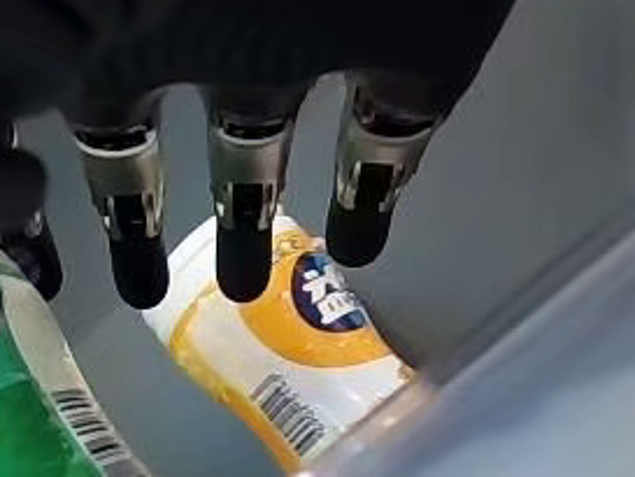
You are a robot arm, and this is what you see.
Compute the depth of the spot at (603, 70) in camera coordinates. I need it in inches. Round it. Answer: 14 in
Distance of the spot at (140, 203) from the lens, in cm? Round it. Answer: 15 cm
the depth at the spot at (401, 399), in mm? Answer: 96 mm
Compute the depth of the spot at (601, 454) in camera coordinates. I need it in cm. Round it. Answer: 9 cm
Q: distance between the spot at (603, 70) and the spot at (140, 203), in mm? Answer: 258 mm
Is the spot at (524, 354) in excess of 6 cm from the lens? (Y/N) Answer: Y
